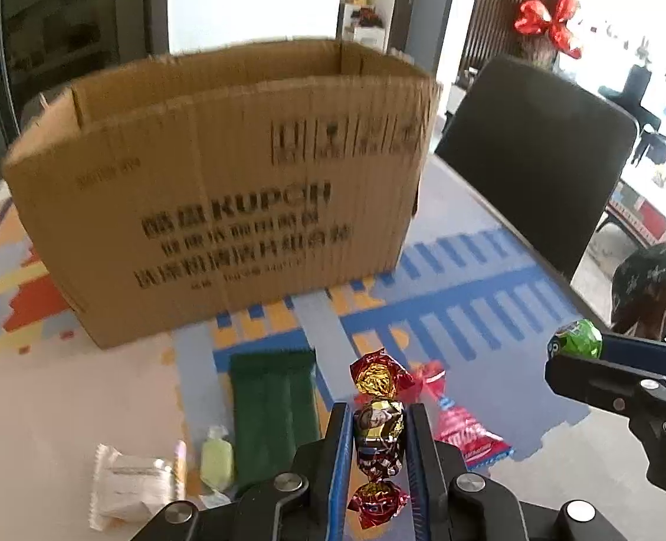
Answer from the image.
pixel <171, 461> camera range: 16.9 centimetres.
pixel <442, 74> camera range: 231.3 centimetres.
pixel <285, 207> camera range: 19.6 centimetres.
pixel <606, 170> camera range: 48.4 centimetres.
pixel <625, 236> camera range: 170.8 centimetres.
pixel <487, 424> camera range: 18.9 centimetres.
